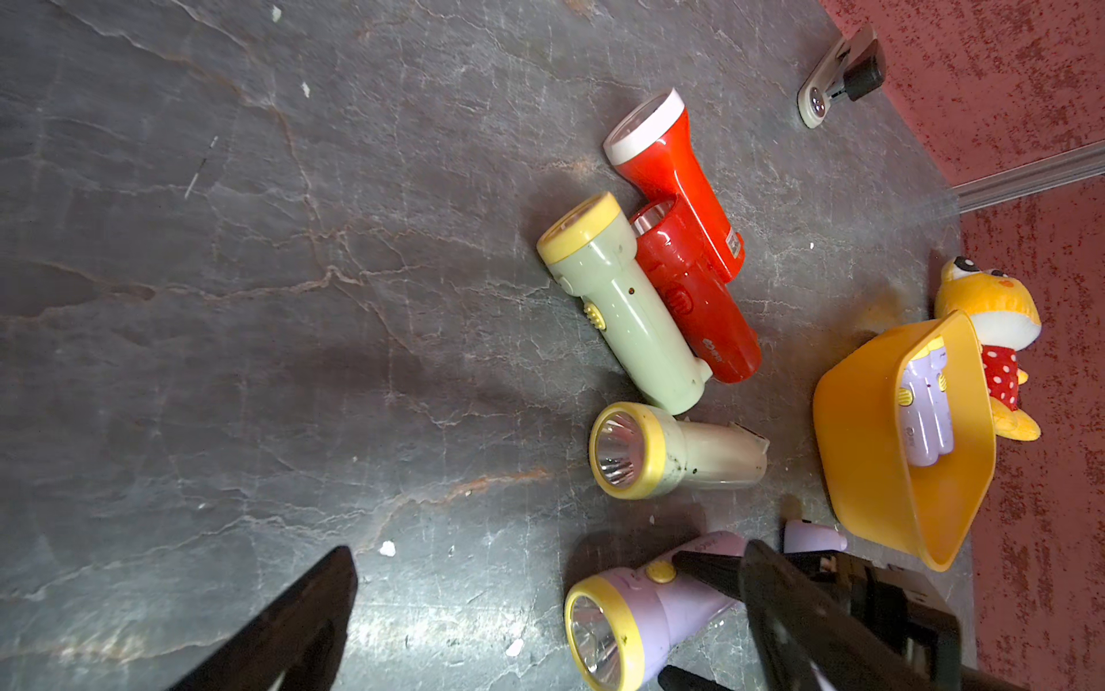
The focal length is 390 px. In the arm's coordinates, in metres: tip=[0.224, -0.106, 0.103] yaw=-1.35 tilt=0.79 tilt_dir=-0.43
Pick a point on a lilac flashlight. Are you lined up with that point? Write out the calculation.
Lilac flashlight: pixel (631, 612)
Spot straight below the gripper: (438, 488)
Gap right in the image ≈ 0.075 m
Gap up in the image ≈ -0.051 m
Image right, in the arm's axes = (cos(yaw), sin(yaw)) = (cos(-1.35), sin(-1.35)) = (0.219, -0.976)
Image up, in the arm's axes = (-sin(yaw), cos(yaw)) = (0.976, 0.219)
Move = gap right × image right + gap up × image up = 0.075 × (0.219, -0.976) + (-0.051) × (0.976, 0.219) = (-0.033, -0.084) m
Target = tip + move = (0.224, -0.106) + (-0.033, -0.084) = (0.191, -0.190) m
Distance to move = √((-0.033)² + (-0.084)²) = 0.090 m
Lined up (within 0.02 m)? 0.090 ≥ 0.02, so no
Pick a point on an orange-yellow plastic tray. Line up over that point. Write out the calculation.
Orange-yellow plastic tray: pixel (907, 507)
Spot straight below the gripper: (438, 488)
Gap right in the image ≈ 0.328 m
Gap up in the image ≈ -0.038 m
Image right, in the arm's axes = (cos(yaw), sin(yaw)) = (cos(-1.35), sin(-1.35)) = (0.219, -0.976)
Image up, in the arm's axes = (-sin(yaw), cos(yaw)) = (0.976, 0.219)
Move = gap right × image right + gap up × image up = 0.328 × (0.219, -0.976) + (-0.038) × (0.976, 0.219) = (0.035, -0.328) m
Target = tip + move = (0.224, -0.106) + (0.035, -0.328) = (0.259, -0.434) m
Distance to move = √(0.035² + (-0.328)²) = 0.330 m
Lined up to begin with (within 0.02 m)? 0.330 ≥ 0.02, so no
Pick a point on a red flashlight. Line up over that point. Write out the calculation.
Red flashlight: pixel (719, 334)
Spot straight below the gripper: (438, 488)
Gap right in the image ≈ 0.161 m
Gap up in the image ≈ 0.074 m
Image right, in the arm's axes = (cos(yaw), sin(yaw)) = (cos(-1.35), sin(-1.35)) = (0.219, -0.976)
Image up, in the arm's axes = (-sin(yaw), cos(yaw)) = (0.976, 0.219)
Move = gap right × image right + gap up × image up = 0.161 × (0.219, -0.976) + 0.074 × (0.976, 0.219) = (0.107, -0.141) m
Target = tip + move = (0.224, -0.106) + (0.107, -0.141) = (0.331, -0.247) m
Distance to move = √(0.107² + (-0.141)²) = 0.177 m
Lined up to begin with (within 0.02 m)? 0.177 ≥ 0.02, so no
